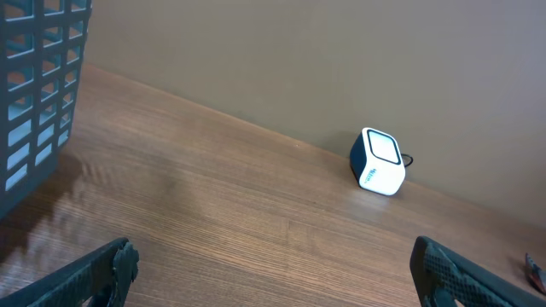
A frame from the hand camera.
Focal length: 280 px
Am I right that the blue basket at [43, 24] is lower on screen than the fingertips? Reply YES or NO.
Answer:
NO
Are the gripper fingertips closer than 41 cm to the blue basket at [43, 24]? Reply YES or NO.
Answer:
YES
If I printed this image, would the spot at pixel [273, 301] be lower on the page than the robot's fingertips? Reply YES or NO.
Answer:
YES
